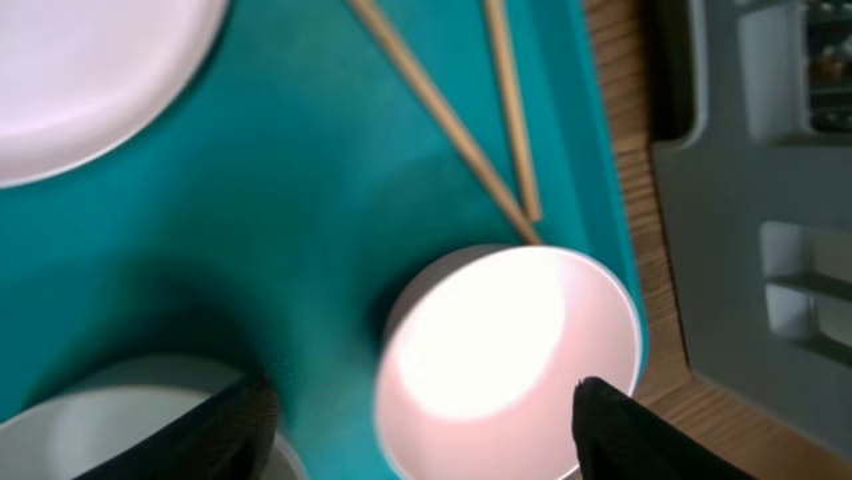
- Is the white bowl at x=513, y=322 positioned on the right or on the left of the wooden chopstick at x=380, y=24, as seen in the image?
= right
- If the gripper has to reach the wooden chopstick at x=380, y=24, which way should it move vertically in the image, up or down?
= up
- To reach the wooden chopstick at x=380, y=24 in this image, which way should the white bowl at x=513, y=322 go vertically?
= up
